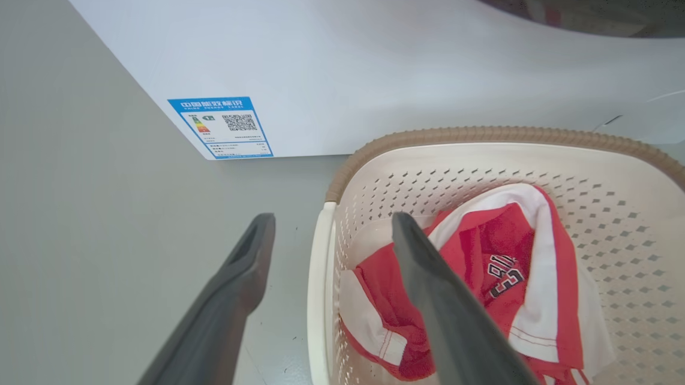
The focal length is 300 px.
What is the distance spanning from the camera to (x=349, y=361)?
23.8 centimetres

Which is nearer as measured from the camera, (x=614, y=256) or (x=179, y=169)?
(x=614, y=256)

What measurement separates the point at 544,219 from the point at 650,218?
77 mm

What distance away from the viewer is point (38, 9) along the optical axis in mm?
461

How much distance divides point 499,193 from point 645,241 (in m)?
0.122

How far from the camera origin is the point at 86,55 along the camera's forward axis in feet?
1.388

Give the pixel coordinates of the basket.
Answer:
(495, 135)

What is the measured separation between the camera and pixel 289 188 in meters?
0.349

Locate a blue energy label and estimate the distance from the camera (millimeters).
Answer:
(219, 127), 281 millimeters

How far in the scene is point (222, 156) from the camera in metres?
0.342

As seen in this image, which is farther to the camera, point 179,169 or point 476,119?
point 179,169

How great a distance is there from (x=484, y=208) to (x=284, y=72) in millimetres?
198

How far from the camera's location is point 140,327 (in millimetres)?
299

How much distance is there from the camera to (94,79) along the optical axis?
40.8 centimetres

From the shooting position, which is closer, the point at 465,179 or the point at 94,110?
the point at 465,179

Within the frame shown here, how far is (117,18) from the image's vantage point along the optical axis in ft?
0.528

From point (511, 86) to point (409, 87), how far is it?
0.261 ft

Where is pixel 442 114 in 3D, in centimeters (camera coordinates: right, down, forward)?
(9.0, -7.0, 26.1)

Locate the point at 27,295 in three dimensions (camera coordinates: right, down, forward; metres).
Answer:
(-0.351, 0.116, 0.309)
